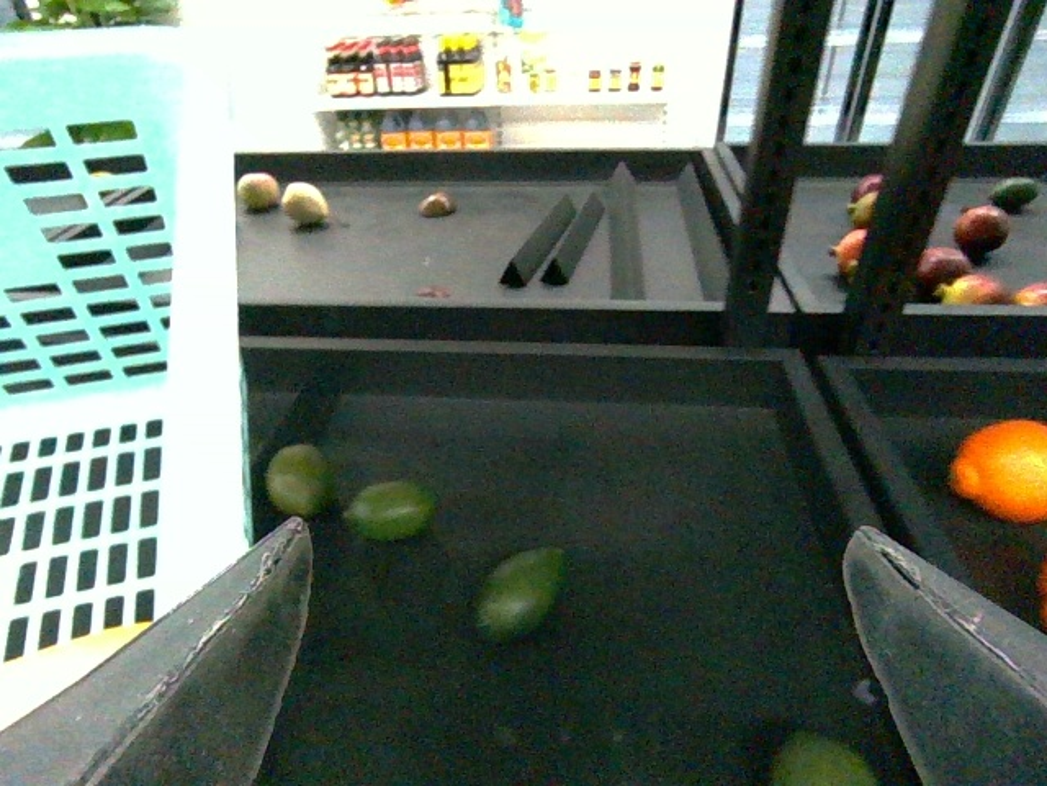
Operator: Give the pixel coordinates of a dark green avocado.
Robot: 521,591
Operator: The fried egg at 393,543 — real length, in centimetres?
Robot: I can't spot any fried egg.
